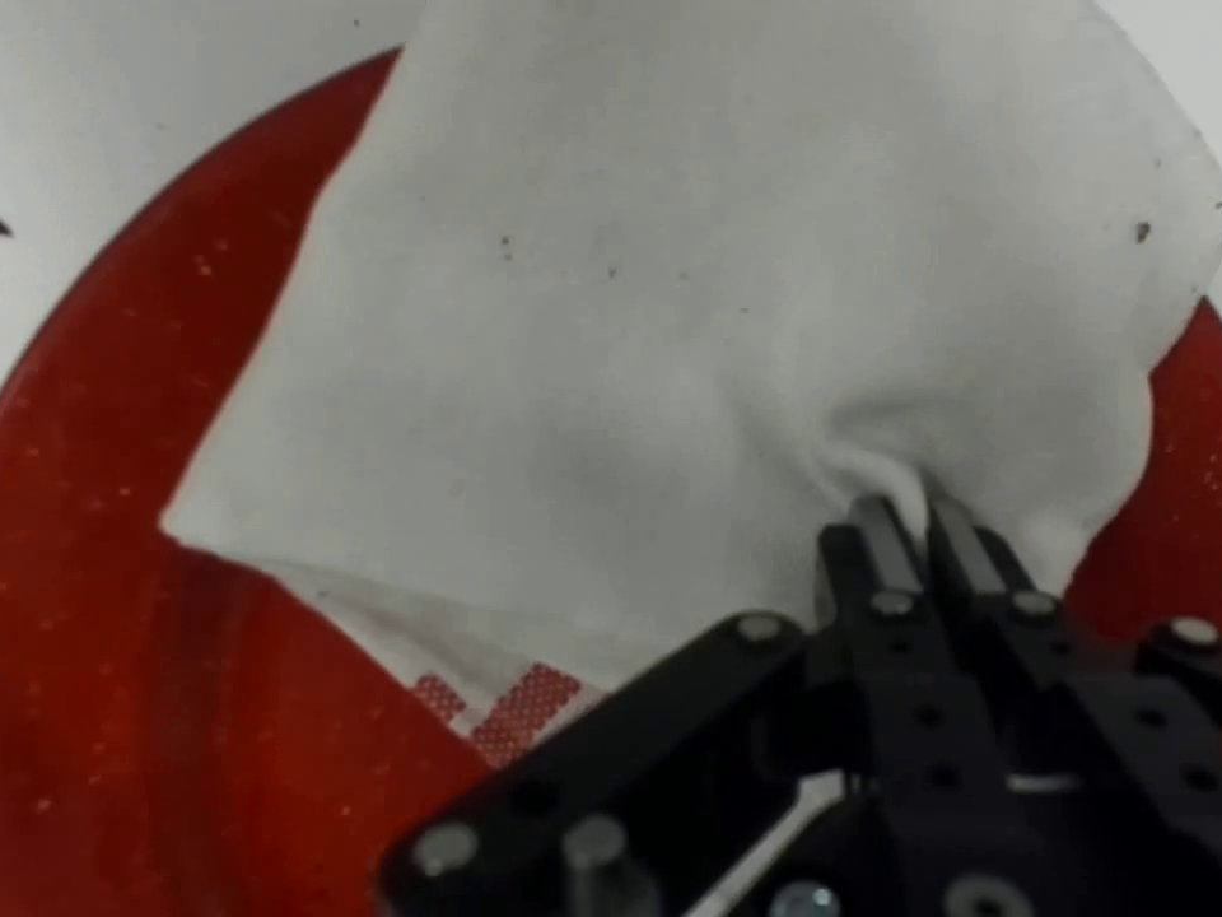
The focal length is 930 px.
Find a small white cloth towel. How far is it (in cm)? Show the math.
Location: (761, 259)
Edges: (250, 365), (1152, 365)
Apparent size = 1152 - 250 = 902 px
Real size ~ 16.5 cm
Depth = focal length * real size / apparent size = 930 * 16.5 / 902 = 17.0 cm
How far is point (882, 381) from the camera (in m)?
0.166
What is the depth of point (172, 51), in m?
0.192
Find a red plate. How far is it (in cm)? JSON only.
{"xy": [178, 759], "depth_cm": 18.0}
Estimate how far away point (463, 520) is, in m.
0.175
